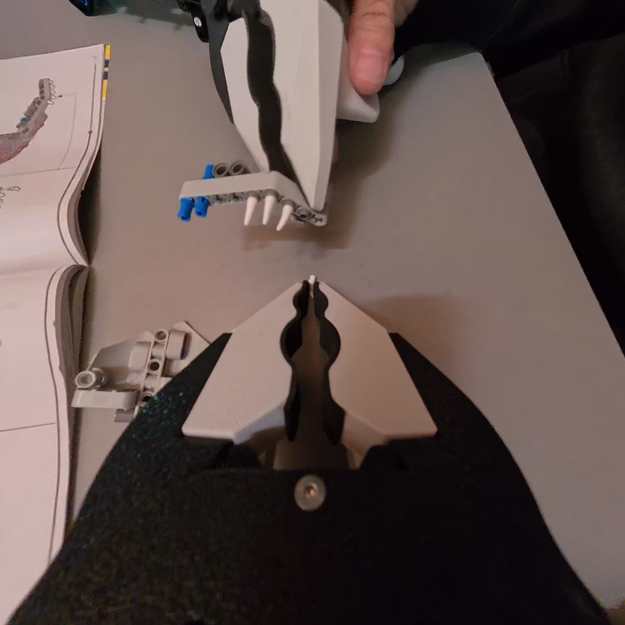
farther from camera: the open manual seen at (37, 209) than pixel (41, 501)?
Yes
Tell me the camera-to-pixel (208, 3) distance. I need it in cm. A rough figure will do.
About 13 cm
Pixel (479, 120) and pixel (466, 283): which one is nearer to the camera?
Pixel (466, 283)
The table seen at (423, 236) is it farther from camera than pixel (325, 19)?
Yes
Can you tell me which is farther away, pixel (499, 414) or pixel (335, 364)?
Pixel (499, 414)
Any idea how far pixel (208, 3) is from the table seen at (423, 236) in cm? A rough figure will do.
About 16 cm
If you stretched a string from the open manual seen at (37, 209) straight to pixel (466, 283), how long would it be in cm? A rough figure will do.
About 25 cm
